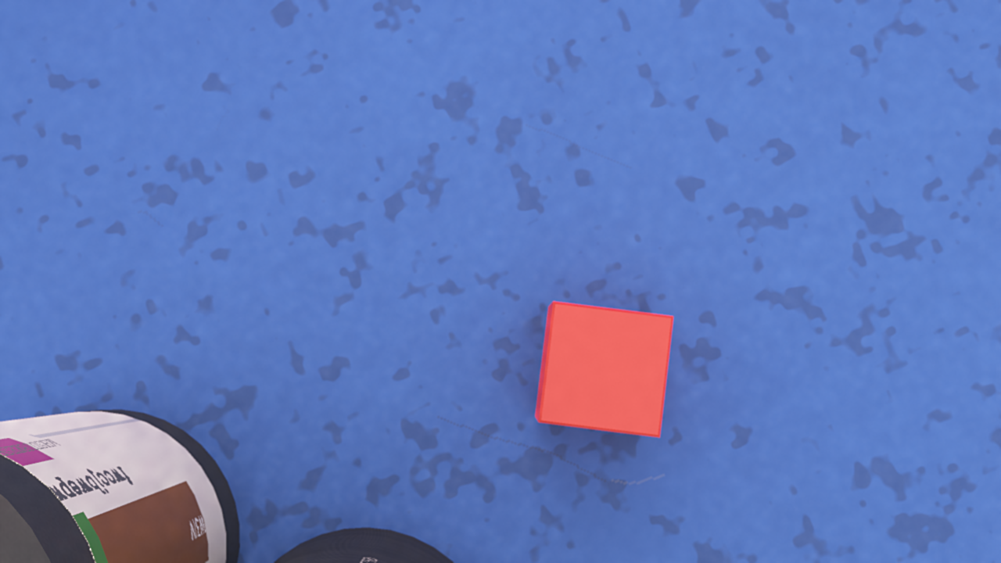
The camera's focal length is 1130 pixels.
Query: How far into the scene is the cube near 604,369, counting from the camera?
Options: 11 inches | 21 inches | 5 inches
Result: 11 inches
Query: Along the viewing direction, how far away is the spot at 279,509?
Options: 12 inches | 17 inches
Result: 12 inches
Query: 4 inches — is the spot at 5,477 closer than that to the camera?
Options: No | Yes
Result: No
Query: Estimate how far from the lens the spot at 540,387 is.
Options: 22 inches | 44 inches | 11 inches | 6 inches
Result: 11 inches
